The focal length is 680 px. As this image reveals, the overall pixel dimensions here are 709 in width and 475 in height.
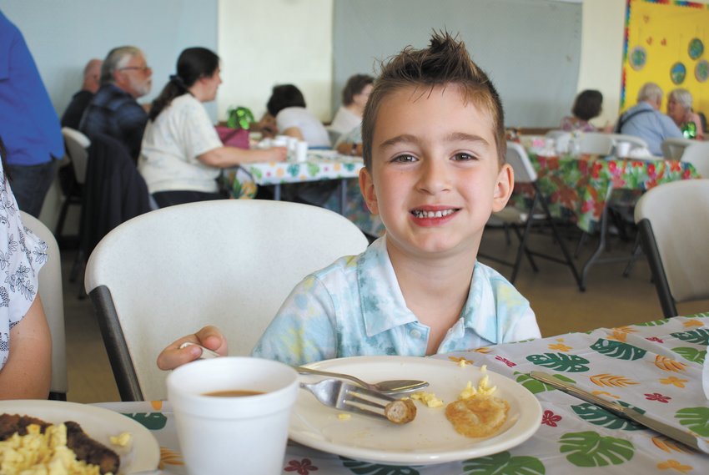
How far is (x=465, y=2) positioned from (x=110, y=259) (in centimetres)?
618

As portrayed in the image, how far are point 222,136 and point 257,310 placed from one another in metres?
2.46

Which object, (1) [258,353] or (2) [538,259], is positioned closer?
(1) [258,353]

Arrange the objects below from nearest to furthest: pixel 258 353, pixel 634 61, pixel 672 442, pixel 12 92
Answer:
pixel 672 442
pixel 258 353
pixel 12 92
pixel 634 61

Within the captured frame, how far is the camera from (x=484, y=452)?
50 cm

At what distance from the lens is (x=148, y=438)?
1.60ft

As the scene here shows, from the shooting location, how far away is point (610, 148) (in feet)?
15.9

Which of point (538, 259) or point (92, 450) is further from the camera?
point (538, 259)

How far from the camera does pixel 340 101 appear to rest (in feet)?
20.0

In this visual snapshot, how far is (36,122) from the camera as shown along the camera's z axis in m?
2.74

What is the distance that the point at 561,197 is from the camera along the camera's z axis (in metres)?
4.26

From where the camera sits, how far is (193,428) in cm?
41

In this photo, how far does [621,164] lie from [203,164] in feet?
7.70

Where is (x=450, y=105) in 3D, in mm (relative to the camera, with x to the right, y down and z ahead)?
(141, -193, 995)

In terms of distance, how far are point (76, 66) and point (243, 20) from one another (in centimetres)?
139

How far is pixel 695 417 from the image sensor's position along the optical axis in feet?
2.09

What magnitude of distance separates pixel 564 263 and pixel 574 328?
1.04m

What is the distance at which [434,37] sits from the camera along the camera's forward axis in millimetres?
1122

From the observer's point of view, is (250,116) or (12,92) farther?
(250,116)

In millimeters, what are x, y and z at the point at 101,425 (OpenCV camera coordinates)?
(-191, 141, 512)

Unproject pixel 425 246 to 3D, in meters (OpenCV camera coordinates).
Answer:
(0.10, 0.01, 0.96)

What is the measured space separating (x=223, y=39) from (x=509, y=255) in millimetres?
2853

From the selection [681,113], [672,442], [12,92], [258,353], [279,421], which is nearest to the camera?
[279,421]
